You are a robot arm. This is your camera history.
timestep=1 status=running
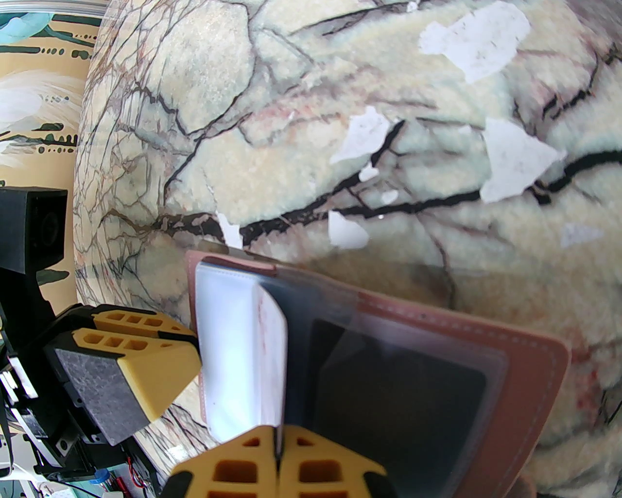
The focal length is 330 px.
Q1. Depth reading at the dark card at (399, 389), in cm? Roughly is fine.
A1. ~8 cm

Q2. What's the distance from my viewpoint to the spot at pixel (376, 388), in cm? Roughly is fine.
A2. ~9 cm

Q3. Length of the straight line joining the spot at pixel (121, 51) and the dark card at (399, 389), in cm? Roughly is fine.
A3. ~39 cm

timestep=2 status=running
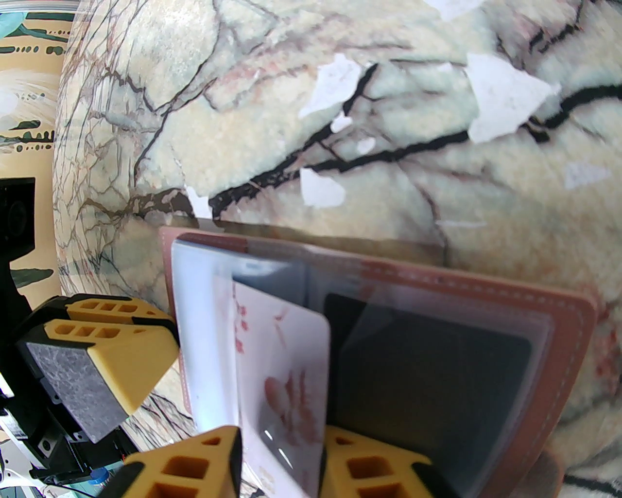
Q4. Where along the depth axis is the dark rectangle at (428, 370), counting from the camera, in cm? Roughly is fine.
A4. ~7 cm

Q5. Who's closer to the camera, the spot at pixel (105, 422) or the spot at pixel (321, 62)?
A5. the spot at pixel (321, 62)

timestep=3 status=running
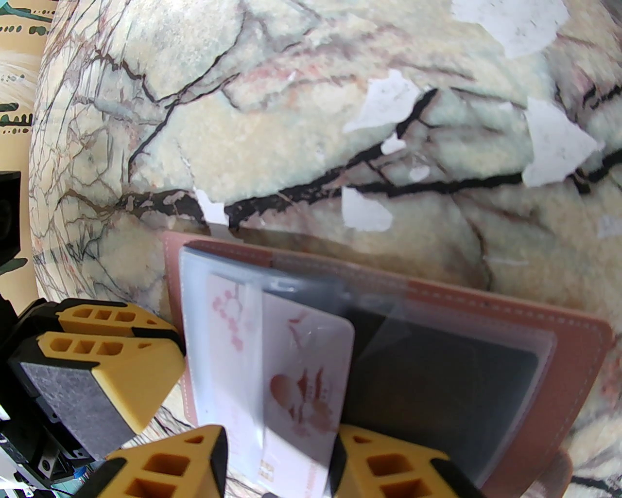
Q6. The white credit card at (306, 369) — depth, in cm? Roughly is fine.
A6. ~9 cm

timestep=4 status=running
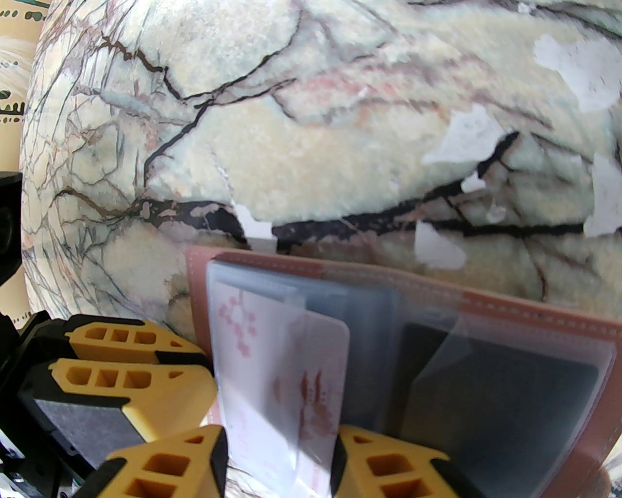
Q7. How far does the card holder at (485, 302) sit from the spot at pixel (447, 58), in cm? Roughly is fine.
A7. ~7 cm

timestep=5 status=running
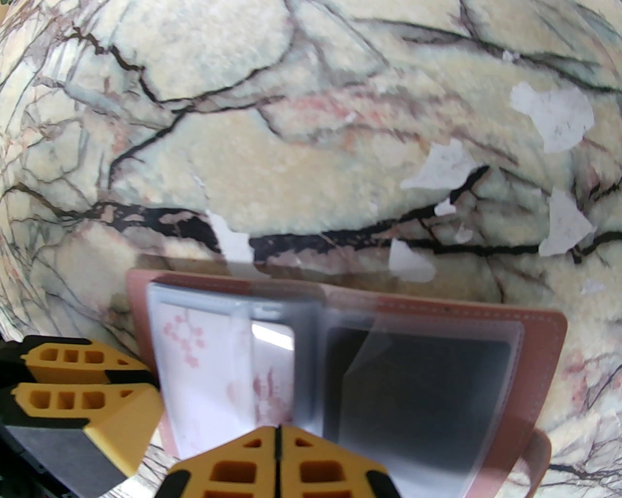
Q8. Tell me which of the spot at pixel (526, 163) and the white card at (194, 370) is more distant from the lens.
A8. the white card at (194, 370)

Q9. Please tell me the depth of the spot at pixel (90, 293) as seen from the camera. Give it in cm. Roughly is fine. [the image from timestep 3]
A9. ~23 cm

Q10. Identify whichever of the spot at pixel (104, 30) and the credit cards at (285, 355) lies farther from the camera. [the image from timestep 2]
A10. the spot at pixel (104, 30)

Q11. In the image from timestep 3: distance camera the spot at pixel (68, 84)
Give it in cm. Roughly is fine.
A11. ~23 cm

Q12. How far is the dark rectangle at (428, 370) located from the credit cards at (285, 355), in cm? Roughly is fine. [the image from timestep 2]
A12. ~4 cm

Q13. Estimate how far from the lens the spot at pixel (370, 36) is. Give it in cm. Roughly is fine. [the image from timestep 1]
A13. ~8 cm

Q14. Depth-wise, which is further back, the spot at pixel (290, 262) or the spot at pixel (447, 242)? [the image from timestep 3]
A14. the spot at pixel (290, 262)

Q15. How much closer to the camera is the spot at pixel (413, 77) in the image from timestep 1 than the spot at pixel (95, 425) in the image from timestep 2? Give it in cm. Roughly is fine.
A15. 4 cm

